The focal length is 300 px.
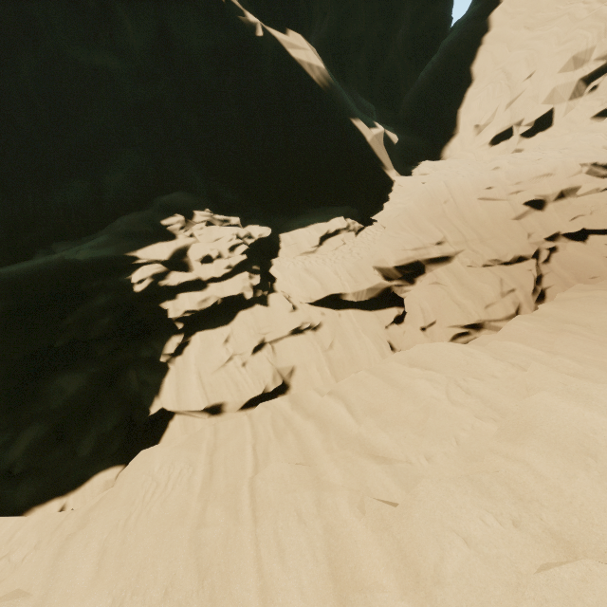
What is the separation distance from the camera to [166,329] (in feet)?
39.5

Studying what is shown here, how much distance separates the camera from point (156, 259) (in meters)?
12.6

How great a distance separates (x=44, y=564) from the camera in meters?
5.36

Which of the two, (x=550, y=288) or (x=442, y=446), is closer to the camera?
(x=442, y=446)

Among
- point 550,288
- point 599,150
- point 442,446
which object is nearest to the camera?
point 442,446

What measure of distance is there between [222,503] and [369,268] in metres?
10.8

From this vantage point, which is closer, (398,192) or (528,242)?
(528,242)

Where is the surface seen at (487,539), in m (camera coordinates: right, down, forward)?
(1.71, 2.19, 2.82)

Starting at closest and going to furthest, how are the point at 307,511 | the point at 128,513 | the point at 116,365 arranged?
the point at 307,511 < the point at 128,513 < the point at 116,365

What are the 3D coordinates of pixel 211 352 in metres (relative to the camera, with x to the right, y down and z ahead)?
(-3.55, 1.87, 11.64)

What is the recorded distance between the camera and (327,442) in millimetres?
6148

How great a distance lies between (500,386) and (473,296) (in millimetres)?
7852

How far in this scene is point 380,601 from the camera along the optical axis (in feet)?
9.12

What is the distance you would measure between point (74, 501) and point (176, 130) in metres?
17.2

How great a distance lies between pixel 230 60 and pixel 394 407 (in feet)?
60.3

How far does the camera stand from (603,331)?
7.59 meters

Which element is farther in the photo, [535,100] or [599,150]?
[535,100]

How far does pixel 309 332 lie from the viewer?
41.9ft

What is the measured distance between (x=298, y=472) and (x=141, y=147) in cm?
1809

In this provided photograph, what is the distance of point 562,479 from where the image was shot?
301cm

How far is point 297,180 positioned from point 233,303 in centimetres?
985

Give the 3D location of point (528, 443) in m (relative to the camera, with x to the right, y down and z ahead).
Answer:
(2.51, 1.56, 3.38)

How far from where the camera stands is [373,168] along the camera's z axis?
63.7 feet
